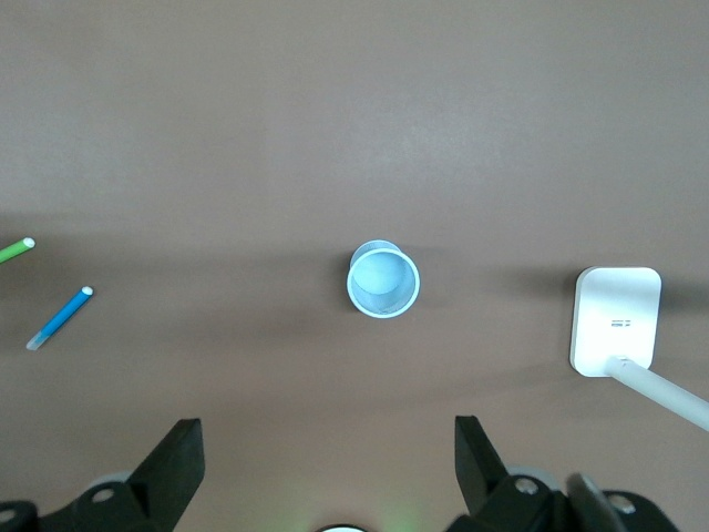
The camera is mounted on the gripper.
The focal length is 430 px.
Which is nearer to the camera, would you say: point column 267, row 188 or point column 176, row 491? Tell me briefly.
Point column 176, row 491, by the look of it.

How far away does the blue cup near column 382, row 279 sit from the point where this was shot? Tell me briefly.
62.5 centimeters or so.

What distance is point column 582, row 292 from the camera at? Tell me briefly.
Approximately 62.6 centimeters.

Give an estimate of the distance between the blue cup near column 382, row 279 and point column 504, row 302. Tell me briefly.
roughly 18.7 centimeters

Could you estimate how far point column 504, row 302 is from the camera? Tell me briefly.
I'd estimate 64.0 centimeters.

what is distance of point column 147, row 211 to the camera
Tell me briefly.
Looks like 61.1 centimeters.

